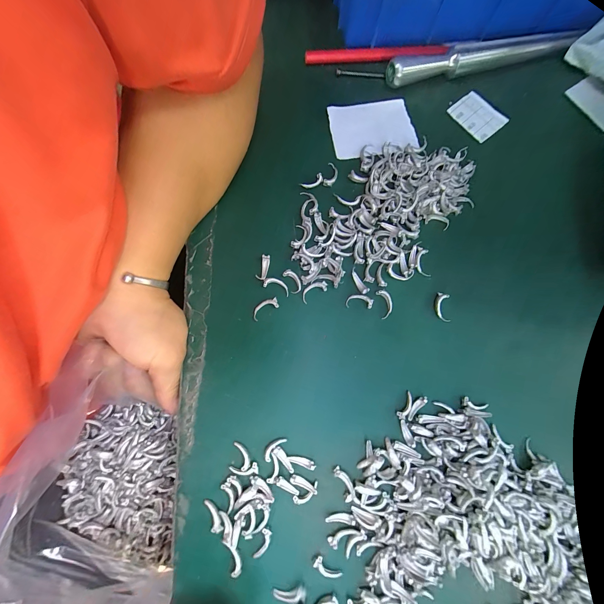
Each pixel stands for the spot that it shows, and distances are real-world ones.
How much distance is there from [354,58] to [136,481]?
1.413ft

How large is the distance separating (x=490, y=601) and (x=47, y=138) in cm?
36.1

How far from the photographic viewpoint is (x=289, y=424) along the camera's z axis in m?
0.205

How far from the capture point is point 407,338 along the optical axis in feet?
0.722

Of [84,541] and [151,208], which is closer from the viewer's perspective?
[151,208]

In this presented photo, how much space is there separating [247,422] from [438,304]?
174 mm

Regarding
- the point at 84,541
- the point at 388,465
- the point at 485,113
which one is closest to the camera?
the point at 388,465

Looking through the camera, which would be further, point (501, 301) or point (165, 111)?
point (501, 301)

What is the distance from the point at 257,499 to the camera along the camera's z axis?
0.190 metres

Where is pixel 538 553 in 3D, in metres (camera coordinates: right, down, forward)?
(0.159, 0.169, 0.187)

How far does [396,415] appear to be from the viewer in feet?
0.682

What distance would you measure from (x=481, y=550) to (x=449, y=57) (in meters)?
0.385

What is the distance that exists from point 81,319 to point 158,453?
0.145 meters

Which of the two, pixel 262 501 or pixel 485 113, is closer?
pixel 262 501

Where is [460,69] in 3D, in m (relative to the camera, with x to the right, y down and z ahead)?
(0.145, -0.213, 0.255)

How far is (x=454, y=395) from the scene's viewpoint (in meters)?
0.213

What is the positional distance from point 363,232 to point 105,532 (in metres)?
0.333

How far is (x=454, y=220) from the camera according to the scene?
0.785 feet

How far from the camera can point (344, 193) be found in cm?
24.2

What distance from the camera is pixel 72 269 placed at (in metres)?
0.144

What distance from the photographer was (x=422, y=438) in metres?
0.202

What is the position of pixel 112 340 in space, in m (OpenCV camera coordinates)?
(-0.124, 0.025, 0.181)

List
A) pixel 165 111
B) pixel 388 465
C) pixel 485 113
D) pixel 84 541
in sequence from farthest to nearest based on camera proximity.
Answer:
pixel 485 113
pixel 84 541
pixel 388 465
pixel 165 111
